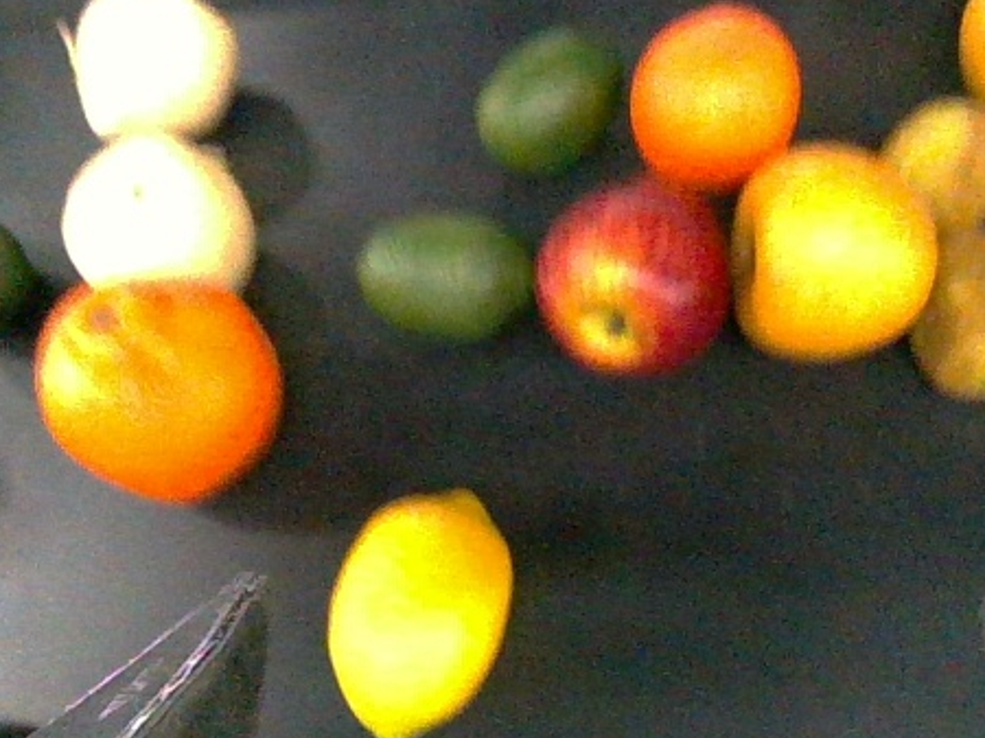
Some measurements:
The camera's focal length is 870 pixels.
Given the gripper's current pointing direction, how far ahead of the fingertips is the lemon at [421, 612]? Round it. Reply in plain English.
Only counting the approach direction, the lemon at [421, 612] is forward of the fingertip plane by 6 in.
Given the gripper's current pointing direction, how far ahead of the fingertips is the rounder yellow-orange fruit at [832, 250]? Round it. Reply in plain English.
Only counting the approach direction, the rounder yellow-orange fruit at [832, 250] is forward of the fingertip plane by 10 in.
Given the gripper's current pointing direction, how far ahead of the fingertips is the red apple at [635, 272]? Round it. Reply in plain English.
Only counting the approach direction, the red apple at [635, 272] is forward of the fingertip plane by 10 in.
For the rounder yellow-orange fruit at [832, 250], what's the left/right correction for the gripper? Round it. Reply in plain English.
Laterally, the rounder yellow-orange fruit at [832, 250] lies away from the gripper tips by 4 in to the right.
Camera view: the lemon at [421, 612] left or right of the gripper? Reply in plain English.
Relative to the gripper, the lemon at [421, 612] is on the left.
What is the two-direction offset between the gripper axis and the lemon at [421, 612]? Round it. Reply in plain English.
The sideways and vertical offset from the gripper's axis to the lemon at [421, 612] is 2 in to the left and 6 in down.
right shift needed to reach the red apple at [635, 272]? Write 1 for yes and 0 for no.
1
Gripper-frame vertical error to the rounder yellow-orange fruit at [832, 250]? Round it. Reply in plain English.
The up/down move of the end effector in its own frame that lines it up with the rounder yellow-orange fruit at [832, 250] is 2 in down.
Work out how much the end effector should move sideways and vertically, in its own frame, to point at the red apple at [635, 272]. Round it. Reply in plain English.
In the tool frame, pointing the fingers straight at the red apple at [635, 272] calls for a shift of 1 in to the right and 2 in down.
